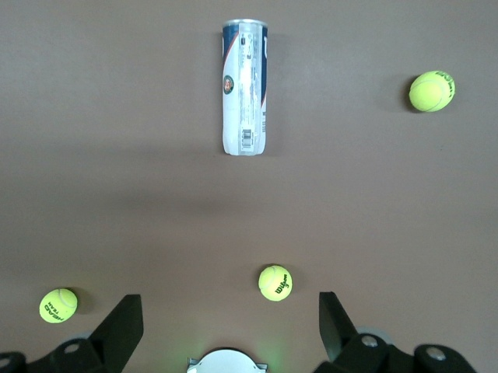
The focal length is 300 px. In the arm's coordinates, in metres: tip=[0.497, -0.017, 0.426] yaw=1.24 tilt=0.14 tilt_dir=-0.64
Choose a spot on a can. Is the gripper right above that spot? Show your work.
Can: at (244, 35)
Where the gripper would land: (252, 164)
Offset right in the image ≈ -0.006 m
Offset up in the image ≈ 0.212 m
Image right, in the arm's axes = (cos(yaw), sin(yaw)) = (cos(1.24), sin(1.24)) = (0.325, 0.946)
Image up, in the arm's axes = (-sin(yaw), cos(yaw)) = (-0.946, 0.325)
Move = offset right × image right + offset up × image up = -0.006 × (0.325, 0.946) + 0.212 × (-0.946, 0.325) = (-0.203, 0.063) m
New position = tip + move = (0.497, -0.017) + (-0.203, 0.063) = (0.294, 0.046) m
Length of the move = √((-0.203)² + 0.063²) = 0.213 m
Lined up (within 0.02 m)? 0.213 ≥ 0.02, so no
